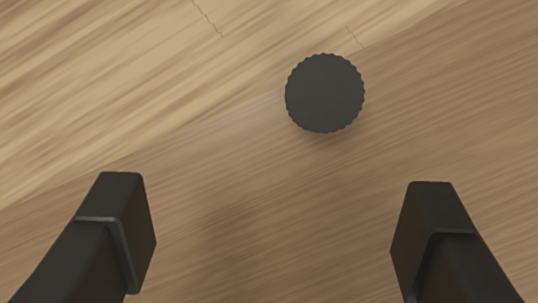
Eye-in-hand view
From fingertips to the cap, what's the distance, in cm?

4.8

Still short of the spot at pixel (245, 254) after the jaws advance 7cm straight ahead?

no

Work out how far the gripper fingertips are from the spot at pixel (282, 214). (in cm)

6.6

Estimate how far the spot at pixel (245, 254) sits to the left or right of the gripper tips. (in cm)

left: 1.2

